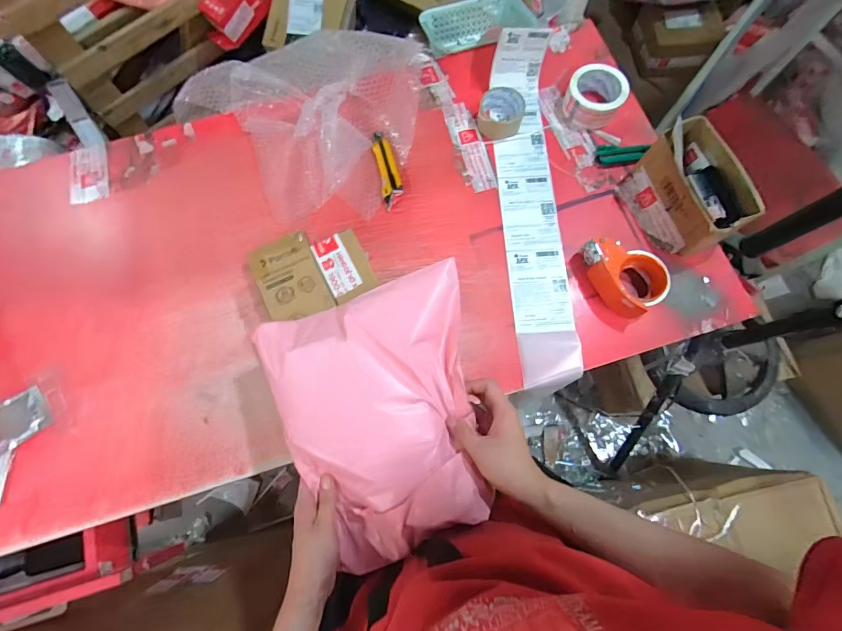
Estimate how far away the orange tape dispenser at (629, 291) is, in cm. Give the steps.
Edges: (585, 274), (670, 274)
Physical size across the view ≈ 14.1 cm
Apparent size = 670 - 585 = 85 px
Focal length ≈ 400 px
Depth = focal length · physical size / apparent size = 400 · 14.1 / 85 = 66.4 cm
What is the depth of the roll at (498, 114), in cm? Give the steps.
Edges: (501, 86), (501, 139)
Physical size across the view ≈ 10.1 cm
Apparent size = 139 - 86 = 53 px
Depth = focal length · physical size / apparent size = 400 · 10.1 / 53 = 76.2 cm
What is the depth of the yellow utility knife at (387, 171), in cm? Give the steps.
Edges: (375, 133), (391, 207)
Physical size across the view ≈ 14.4 cm
Apparent size = √((391 - 375)² + (207 - 133)²) = 76 px
Depth = focal length · physical size / apparent size = 400 · 14.4 / 76 = 75.8 cm
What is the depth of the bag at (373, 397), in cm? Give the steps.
Edges: (319, 313), (405, 557)
Physical size across the view ≈ 33.6 cm
Apparent size = √((405 - 319)² + (557 - 313)²) = 259 px
Depth = focal length · physical size / apparent size = 400 · 33.6 / 259 = 51.9 cm
